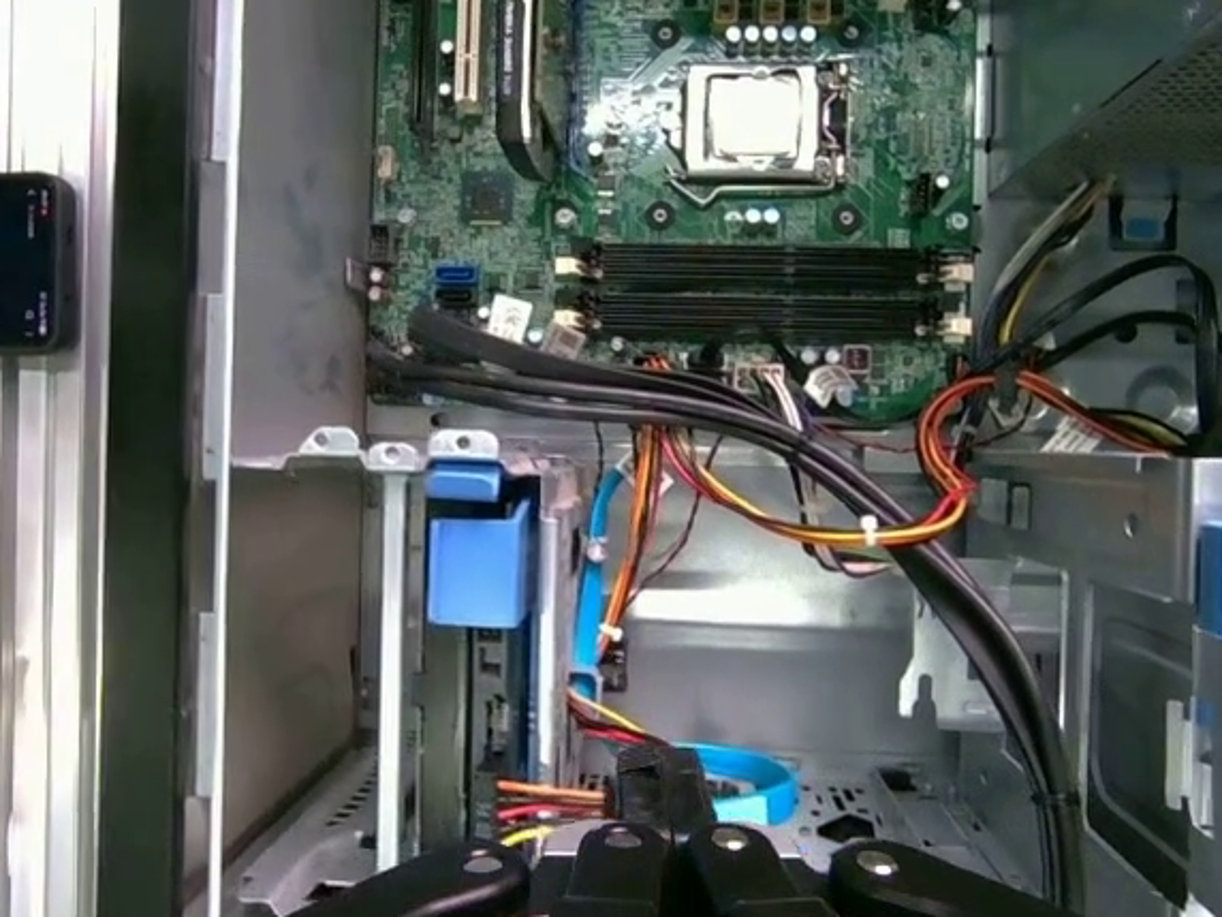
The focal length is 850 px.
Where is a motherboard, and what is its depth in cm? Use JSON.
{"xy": [682, 142], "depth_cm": 34.2}
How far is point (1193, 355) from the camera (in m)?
0.339
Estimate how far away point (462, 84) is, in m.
0.336
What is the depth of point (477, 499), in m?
0.206
